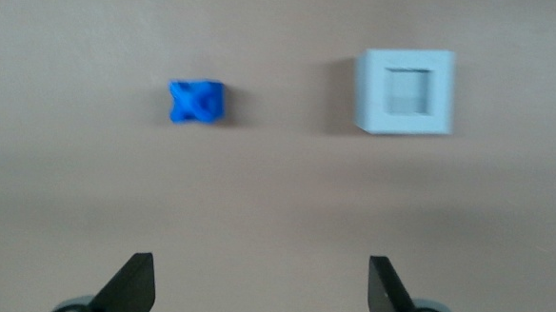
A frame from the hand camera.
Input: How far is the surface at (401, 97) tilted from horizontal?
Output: about 3°
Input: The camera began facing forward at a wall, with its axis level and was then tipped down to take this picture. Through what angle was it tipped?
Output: about 79°
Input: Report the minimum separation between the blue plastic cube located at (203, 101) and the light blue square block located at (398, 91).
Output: about 163 millimetres
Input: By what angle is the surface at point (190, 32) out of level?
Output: about 0°
